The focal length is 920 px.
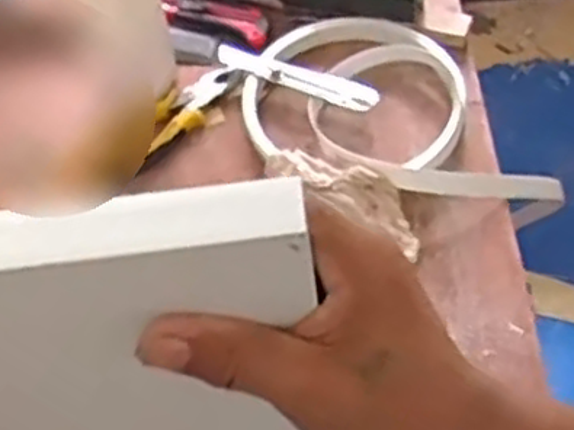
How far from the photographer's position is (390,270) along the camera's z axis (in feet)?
1.041

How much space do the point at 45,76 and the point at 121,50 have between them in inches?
3.10

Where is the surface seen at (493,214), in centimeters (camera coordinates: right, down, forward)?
(20.2, -0.1, 88.5)

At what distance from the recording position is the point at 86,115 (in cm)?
97.5

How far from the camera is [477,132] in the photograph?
951 millimetres

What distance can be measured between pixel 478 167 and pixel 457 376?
2.094 feet

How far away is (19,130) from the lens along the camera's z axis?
0.940 meters

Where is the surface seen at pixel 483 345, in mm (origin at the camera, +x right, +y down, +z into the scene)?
(177, 117, 813)

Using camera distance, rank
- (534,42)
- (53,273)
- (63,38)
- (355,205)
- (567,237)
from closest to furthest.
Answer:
1. (53,273)
2. (355,205)
3. (63,38)
4. (567,237)
5. (534,42)

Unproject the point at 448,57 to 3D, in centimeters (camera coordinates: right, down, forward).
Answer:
(17.5, -17.2, 98.5)

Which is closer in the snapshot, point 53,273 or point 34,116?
point 53,273

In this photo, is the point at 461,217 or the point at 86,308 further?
the point at 461,217

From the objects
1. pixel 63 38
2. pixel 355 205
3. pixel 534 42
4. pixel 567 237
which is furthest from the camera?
pixel 534 42

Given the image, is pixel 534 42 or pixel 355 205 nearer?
pixel 355 205

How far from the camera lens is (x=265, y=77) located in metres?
0.997

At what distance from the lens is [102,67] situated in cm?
97.0

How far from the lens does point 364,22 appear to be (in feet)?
3.314

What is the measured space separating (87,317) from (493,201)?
0.641m

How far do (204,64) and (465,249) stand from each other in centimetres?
36.4

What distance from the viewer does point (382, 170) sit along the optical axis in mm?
876

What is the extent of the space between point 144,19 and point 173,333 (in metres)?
0.722

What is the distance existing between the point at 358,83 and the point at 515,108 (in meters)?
1.048

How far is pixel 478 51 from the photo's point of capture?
2028 millimetres
